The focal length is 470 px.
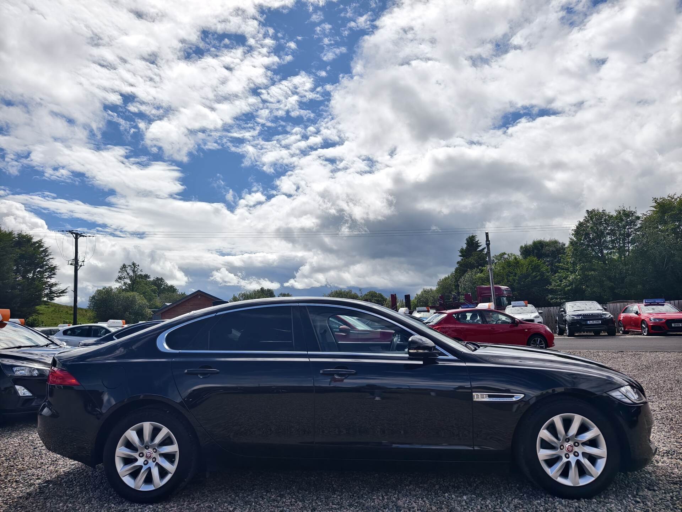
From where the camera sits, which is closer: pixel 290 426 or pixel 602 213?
pixel 290 426

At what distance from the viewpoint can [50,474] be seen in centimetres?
413

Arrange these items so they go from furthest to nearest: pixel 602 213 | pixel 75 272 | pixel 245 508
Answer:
pixel 602 213
pixel 75 272
pixel 245 508

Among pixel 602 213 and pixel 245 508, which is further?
pixel 602 213

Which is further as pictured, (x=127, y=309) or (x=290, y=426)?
(x=127, y=309)

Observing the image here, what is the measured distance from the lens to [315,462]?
3496 mm

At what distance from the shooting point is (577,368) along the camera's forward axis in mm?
3549

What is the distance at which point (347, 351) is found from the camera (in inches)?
143

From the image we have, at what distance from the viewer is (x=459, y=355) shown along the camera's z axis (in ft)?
11.7

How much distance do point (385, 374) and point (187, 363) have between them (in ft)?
5.01

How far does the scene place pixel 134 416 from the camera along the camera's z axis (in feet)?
11.6

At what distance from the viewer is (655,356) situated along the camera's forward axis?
11.3 m

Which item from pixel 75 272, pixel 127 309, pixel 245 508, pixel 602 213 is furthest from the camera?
pixel 127 309

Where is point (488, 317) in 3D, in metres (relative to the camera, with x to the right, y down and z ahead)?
(4.24, 1.78, 13.44)

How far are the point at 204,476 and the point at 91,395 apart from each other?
1.11 m

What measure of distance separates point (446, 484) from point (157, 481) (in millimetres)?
2190

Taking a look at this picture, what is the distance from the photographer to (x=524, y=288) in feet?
238

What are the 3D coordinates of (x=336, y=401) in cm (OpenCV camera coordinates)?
(-3, 107, 343)

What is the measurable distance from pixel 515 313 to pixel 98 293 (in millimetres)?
71728

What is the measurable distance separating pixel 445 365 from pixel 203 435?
74.4 inches

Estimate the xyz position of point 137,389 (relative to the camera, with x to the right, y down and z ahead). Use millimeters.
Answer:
(-1546, 1017, 3545)

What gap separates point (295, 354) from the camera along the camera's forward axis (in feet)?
11.8

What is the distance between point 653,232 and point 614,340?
117ft
